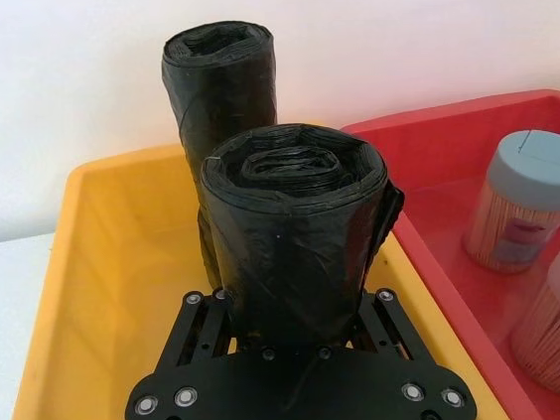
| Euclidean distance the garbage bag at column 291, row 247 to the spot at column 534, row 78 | 34.2 centimeters. |
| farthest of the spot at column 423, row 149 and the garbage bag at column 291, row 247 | The spot at column 423, row 149. |
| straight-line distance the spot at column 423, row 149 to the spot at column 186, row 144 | 20.3 centimeters. |
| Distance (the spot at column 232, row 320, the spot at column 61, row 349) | 9.7 centimeters. |
